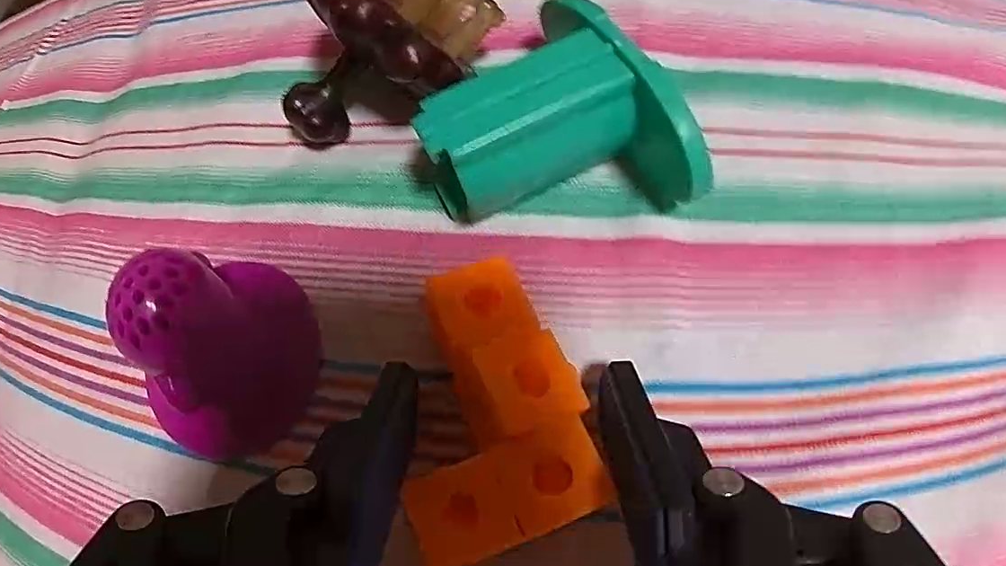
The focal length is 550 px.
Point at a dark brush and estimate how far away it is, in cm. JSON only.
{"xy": [384, 23], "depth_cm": 12.7}
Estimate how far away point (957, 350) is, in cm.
11.3
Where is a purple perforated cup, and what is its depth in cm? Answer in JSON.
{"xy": [205, 348], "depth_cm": 10.5}
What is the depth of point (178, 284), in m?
0.102
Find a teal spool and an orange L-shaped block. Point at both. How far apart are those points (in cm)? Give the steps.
Teal spool: pixel (564, 113), depth ≈ 12.8 cm
Orange L-shaped block: pixel (511, 420), depth ≈ 10.0 cm
Gap in the image plane ≈ 6.5 cm
Depth gap = 12.8 − 10.0 = 2.8 cm
Straight-line distance = √(gap in the image plane² + depth gap²) = √(6.5² + 2.8²) = 7.1 cm
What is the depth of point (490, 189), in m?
0.131
